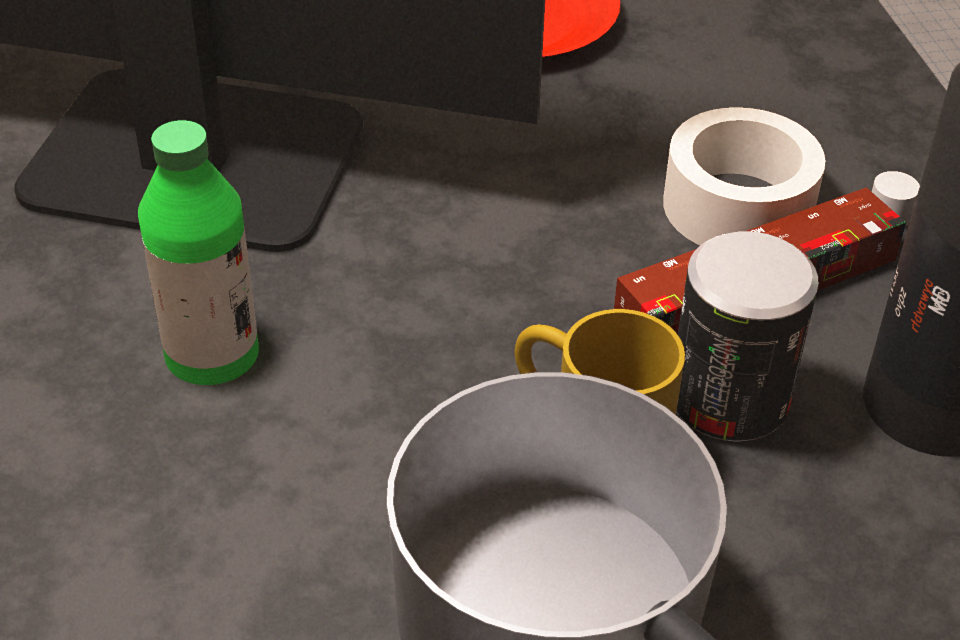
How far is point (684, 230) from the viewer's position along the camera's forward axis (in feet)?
3.399

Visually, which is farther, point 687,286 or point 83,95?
point 83,95

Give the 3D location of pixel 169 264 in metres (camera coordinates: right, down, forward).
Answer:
(-0.179, -0.032, 0.862)

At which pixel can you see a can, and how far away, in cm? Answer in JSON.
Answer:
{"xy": [743, 333], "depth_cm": 83.5}

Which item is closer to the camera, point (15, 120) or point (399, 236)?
point (399, 236)

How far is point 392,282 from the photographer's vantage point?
39.37 inches

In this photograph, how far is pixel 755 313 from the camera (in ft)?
2.712

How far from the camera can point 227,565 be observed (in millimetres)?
830

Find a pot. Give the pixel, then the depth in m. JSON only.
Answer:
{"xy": [553, 516], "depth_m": 0.854}

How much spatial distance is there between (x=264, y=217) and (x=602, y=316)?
287 mm

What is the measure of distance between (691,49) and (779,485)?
456mm

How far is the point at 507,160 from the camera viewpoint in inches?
43.21

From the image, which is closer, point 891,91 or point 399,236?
point 399,236

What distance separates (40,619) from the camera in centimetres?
80.2

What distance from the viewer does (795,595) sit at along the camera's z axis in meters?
0.822

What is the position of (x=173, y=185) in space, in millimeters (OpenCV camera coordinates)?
(-172, -75, 838)

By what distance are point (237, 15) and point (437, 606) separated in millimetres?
461

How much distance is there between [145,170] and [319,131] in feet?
0.426

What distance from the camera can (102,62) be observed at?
1180mm
